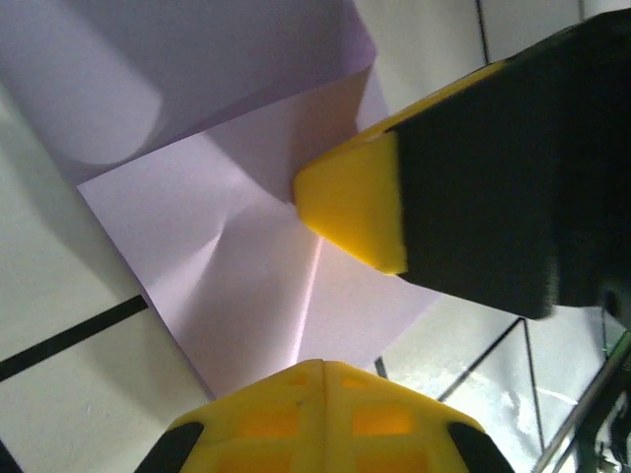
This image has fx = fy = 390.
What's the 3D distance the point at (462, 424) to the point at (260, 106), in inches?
~3.5 in

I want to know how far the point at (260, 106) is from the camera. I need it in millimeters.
~108 mm

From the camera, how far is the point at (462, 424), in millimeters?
~64 mm

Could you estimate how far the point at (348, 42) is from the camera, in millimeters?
~123 mm

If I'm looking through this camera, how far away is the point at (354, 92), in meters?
~0.127 m

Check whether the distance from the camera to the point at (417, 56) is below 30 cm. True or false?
true

